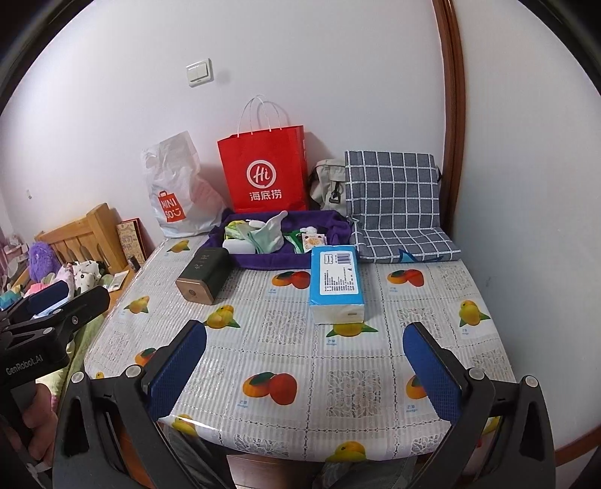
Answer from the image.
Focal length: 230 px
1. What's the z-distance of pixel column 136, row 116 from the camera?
The depth is 23.1 inches.
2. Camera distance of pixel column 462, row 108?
Roughly 19.0 inches.
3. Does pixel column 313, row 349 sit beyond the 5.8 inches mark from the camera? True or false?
True.
